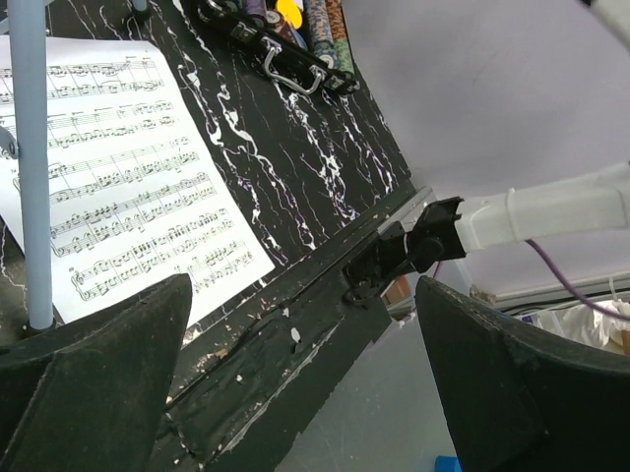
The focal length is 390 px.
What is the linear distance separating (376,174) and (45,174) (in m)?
0.566

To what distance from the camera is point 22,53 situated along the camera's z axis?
16.9cm

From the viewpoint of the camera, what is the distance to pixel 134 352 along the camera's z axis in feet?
0.329

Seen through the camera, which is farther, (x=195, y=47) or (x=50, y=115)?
(x=195, y=47)

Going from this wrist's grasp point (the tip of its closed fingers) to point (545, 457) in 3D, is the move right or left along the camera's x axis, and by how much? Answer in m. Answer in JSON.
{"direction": "right", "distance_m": 0.048}

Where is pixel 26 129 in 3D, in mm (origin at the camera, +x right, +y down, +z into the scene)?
(-138, -54, 187)

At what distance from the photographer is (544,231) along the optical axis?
43.4cm

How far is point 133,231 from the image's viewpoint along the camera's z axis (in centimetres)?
35.1

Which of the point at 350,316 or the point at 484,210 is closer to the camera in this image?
the point at 484,210

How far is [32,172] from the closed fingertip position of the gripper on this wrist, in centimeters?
15.9

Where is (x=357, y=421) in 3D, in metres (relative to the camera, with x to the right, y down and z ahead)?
(0.063, 0.230, 0.483)

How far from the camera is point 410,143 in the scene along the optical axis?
800mm

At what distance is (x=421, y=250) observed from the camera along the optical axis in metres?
0.525

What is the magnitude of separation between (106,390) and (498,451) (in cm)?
9.0

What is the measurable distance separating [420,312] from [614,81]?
661mm

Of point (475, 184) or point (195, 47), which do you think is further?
point (475, 184)

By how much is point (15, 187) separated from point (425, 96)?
682 mm

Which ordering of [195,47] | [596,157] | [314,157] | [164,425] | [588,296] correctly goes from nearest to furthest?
1. [164,425]
2. [195,47]
3. [314,157]
4. [596,157]
5. [588,296]

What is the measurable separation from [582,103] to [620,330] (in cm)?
98.4

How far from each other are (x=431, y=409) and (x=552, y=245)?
0.405 meters

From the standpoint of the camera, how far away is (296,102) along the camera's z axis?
1.930ft

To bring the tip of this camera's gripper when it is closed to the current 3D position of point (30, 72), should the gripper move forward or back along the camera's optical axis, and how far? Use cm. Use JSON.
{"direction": "forward", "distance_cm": 2.5}

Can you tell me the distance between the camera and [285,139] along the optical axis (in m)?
0.545

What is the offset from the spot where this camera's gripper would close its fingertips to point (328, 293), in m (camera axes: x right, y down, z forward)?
(0.029, 0.055, 0.367)

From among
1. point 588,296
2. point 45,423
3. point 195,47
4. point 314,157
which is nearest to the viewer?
point 45,423

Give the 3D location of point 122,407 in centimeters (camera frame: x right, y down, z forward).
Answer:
(-4.6, 4.2, 9.5)

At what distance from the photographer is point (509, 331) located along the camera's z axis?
0.089 m
